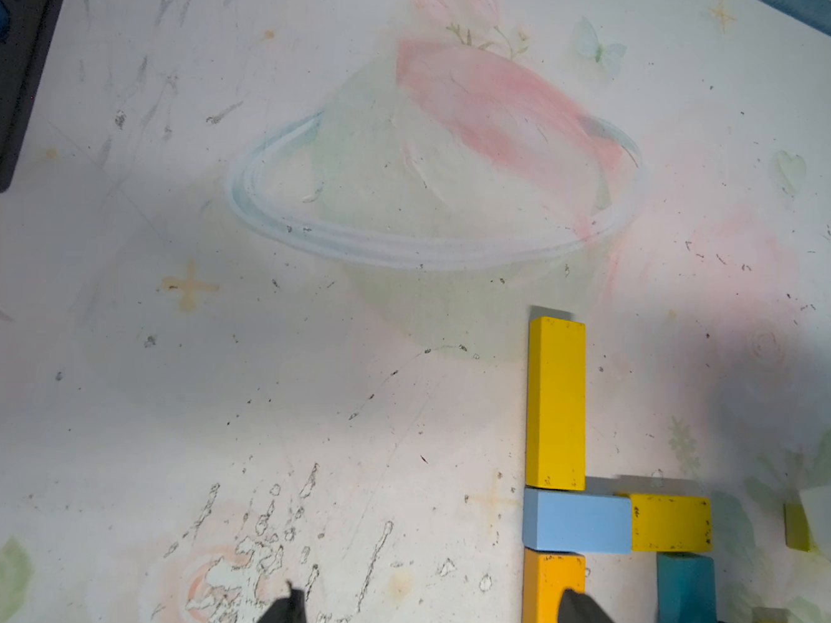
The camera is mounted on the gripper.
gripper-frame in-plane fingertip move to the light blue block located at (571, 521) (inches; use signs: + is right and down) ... (2.9, 3.3)
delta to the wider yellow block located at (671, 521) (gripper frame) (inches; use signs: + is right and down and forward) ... (5.5, 3.9, 4.6)
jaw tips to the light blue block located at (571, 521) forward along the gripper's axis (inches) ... 4.0
